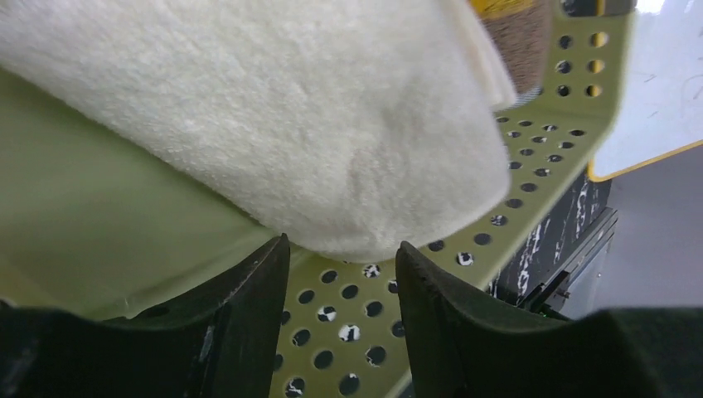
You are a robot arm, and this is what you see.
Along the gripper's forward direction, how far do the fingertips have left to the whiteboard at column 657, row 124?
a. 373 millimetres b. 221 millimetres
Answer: b
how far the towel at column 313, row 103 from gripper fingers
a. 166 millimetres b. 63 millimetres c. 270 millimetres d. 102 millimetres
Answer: b
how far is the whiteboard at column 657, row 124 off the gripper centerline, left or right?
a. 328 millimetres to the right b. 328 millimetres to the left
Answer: a
